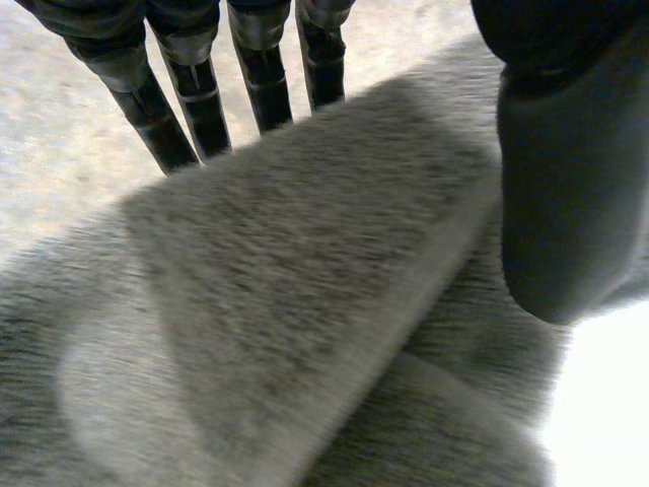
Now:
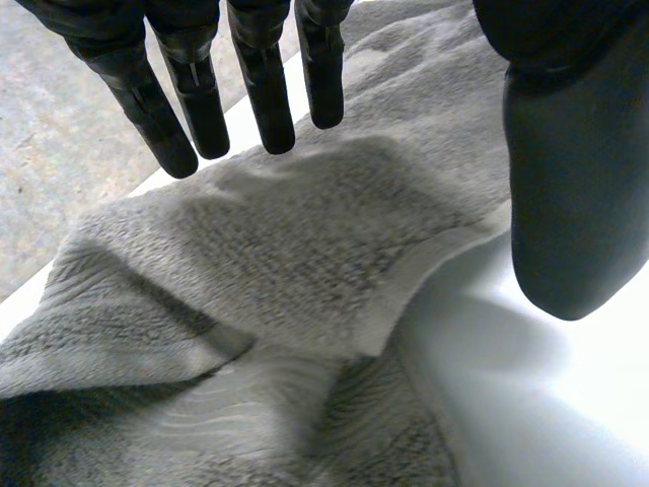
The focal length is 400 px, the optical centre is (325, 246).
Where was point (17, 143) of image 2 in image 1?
[92, 132]
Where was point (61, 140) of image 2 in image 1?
[134, 137]
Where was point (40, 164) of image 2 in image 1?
[107, 157]
